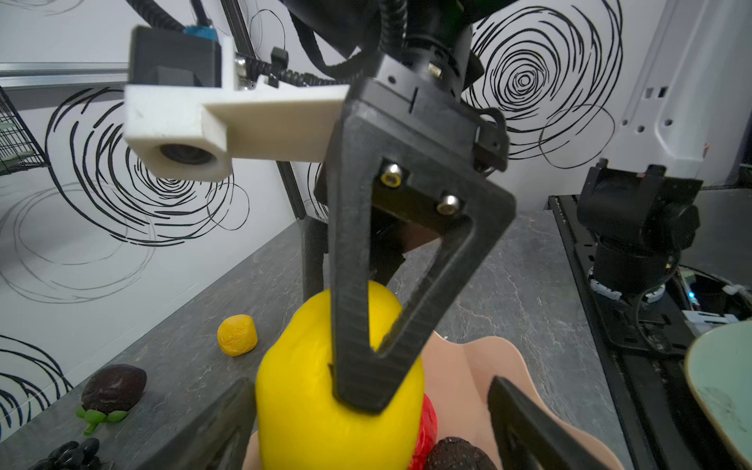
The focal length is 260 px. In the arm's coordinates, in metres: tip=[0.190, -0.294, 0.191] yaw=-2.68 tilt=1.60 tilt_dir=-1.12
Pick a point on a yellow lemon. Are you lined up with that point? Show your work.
Yellow lemon: at (236, 333)
Where the gripper would land, going straight down: (371, 390)
Gap right in the image ~ -0.233 m
Gap up in the image ~ 0.228 m
Image right, in the arm's axes = (cos(yaw), sin(yaw)) = (cos(-2.68), sin(-2.68)) = (-0.895, -0.445)
Image up, in the arm's axes = (-sin(yaw), cos(yaw)) = (0.445, -0.895)
Move = gap right * image right + gap up * image up = -0.233 * (-0.895, -0.445) + 0.228 * (0.445, -0.895) = (0.310, -0.100) m
New position = tip + move = (0.190, -0.294) + (0.310, -0.100) = (0.500, -0.394) m
Length of the move = sqrt(0.310**2 + (-0.100)**2) = 0.326 m
Lined up (within 0.02 m)? 0.326 >= 0.02, so no
